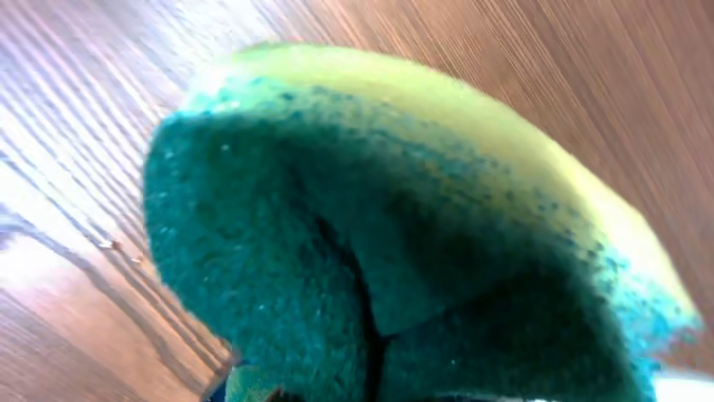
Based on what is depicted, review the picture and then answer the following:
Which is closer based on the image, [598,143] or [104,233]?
[104,233]

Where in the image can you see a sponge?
(391, 223)

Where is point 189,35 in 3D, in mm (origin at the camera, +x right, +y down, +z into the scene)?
(-107, -105, 227)

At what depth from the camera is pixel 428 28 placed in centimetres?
26.2

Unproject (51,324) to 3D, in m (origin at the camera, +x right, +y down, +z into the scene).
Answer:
(-0.204, 0.081, 0.238)

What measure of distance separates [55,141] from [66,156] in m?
0.01

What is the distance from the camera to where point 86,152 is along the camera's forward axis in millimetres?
225

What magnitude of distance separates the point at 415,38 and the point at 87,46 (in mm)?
211

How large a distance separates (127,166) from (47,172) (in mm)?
46

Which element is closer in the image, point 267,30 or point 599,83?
point 267,30

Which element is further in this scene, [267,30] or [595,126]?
[595,126]

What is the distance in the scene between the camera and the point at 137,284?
0.807 feet

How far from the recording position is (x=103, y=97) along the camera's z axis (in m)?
0.22

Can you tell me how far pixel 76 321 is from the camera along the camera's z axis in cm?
24.1

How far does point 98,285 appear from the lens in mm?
241

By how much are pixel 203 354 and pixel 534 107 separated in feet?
1.05

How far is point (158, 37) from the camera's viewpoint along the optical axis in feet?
0.73

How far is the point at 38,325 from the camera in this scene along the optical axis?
0.776ft
